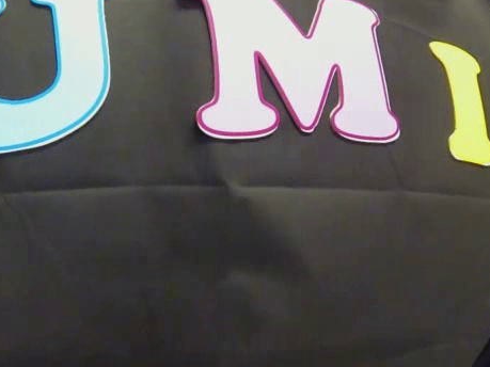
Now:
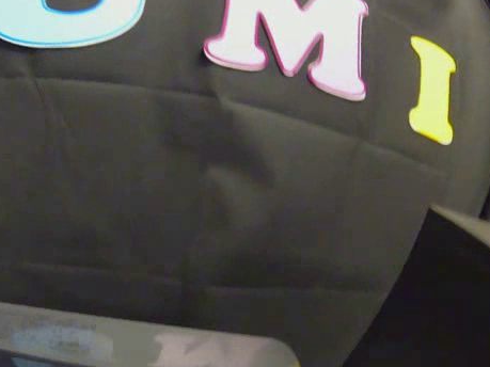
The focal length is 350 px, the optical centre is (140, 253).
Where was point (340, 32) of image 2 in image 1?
[356, 57]
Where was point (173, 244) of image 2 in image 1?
[203, 356]
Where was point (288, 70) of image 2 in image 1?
[307, 125]
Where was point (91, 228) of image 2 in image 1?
[107, 351]
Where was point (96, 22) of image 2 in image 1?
[59, 107]
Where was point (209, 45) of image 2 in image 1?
[203, 115]
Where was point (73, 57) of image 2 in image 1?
[41, 159]
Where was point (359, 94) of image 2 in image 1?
[393, 133]
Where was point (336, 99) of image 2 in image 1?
[367, 146]
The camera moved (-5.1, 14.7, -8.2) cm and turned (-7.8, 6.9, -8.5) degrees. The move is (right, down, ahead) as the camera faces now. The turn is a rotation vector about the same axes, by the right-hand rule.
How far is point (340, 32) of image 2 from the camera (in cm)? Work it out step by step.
In image 1: (356, 57)
Lens distortion: too large to triangulate
Depth ≈ 46.4 cm
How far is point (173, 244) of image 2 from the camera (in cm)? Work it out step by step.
In image 1: (203, 356)
Lens distortion: too large to triangulate
Depth ≈ 67.0 cm
